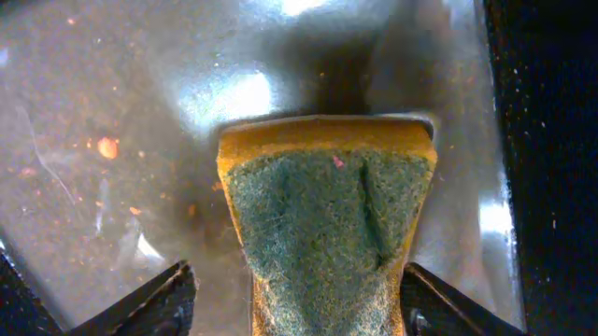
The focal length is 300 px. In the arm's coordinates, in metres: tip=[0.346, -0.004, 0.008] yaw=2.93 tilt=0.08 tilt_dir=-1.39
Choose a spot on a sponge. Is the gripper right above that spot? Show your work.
Sponge: pixel (324, 177)
Spot straight below the gripper: (295, 277)
Error right in the picture ≈ 0.007 m
Error up in the picture ≈ 0.038 m
Picture right, in the arm's axes = (cos(yaw), sin(yaw)) = (cos(2.93), sin(2.93)) = (-0.978, 0.210)
Picture up, in the arm's axes = (-sin(yaw), cos(yaw)) = (-0.210, -0.978)
Move = error right × picture right + error up × picture up = 0.007 × (-0.978, 0.210) + 0.038 × (-0.210, -0.978) = (-0.015, -0.036) m
Target = tip + move = (0.346, -0.004) + (-0.015, -0.036) = (0.331, -0.040) m
Length of the move = √((-0.015)² + (-0.036)²) = 0.039 m
Lined up (within 0.02 m)? 0.039 ≥ 0.02, so no
